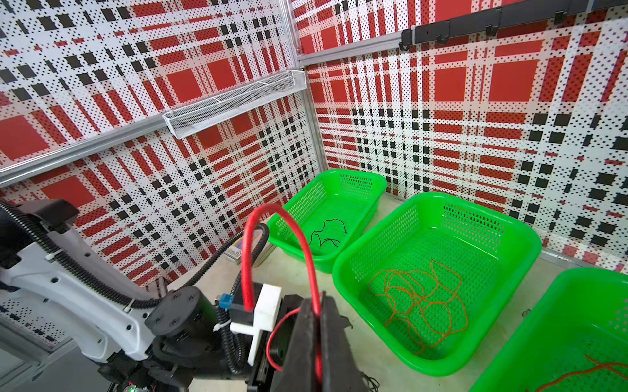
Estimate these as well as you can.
**Question:** Relative to the camera, is the spot at pixel (103,253) farther off than the spot at pixel (263,326)? Yes or no?
**Answer:** Yes.

**Question:** What is the distance between the spot at pixel (100,161) and the spot at pixel (208,110), measured point to point, in centimeters? Number only.
**Answer:** 29.7

**Question:** please estimate depth for the spot at pixel (341,218)
I need it in centimeters. Number only.
**Answer:** 74.5

**Question:** What depth does the camera see the spot at pixel (100,161) at, in centimeters? Number only.
**Answer:** 56.6

**Question:** Given 100 cm, is the spot at pixel (230,200) nearer the camera than that? Yes or no?
**Answer:** Yes.

**Question:** If you measured straight from the spot at pixel (263,326) to the spot at pixel (153,222) with a ruler, what would you get, in centimeters? Number only.
**Answer:** 64.6

**Question:** What's the distance from my viewpoint to the spot at pixel (153,222), in centimeters? Number only.
**Answer:** 68.1

**Question:** Along the viewing direction, how far away is the spot at pixel (208,110), in centimeters? Number only.
**Answer:** 66.0

